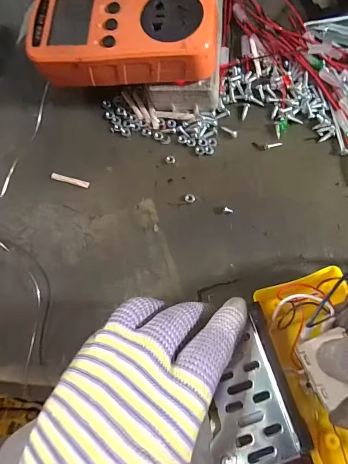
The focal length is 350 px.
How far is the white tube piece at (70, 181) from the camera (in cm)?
27.0
